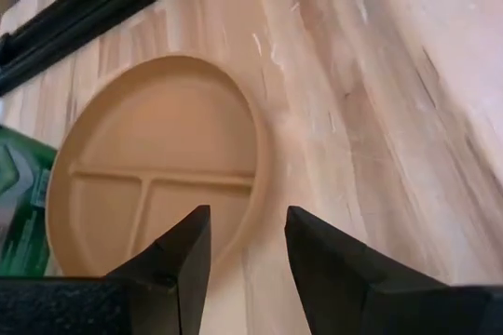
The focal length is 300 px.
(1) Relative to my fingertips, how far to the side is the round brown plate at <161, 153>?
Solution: 4.5 cm to the left
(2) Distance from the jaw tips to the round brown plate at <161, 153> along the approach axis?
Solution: Approx. 9.8 cm
